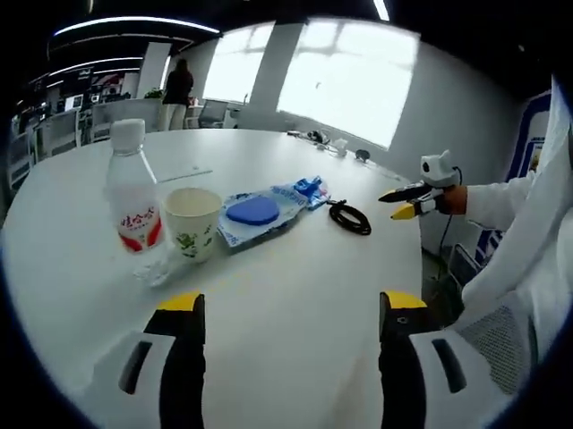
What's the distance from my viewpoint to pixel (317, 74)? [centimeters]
Around 211.7 cm.
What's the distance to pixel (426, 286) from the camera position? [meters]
About 1.357 m from the camera.
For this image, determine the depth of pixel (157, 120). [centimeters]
It's 106.7 cm away.
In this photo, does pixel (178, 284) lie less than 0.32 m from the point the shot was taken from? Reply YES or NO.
YES.
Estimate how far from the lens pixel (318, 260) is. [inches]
I'd say 11.7 in.
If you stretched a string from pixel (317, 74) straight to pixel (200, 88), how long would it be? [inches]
approx 123.7 in
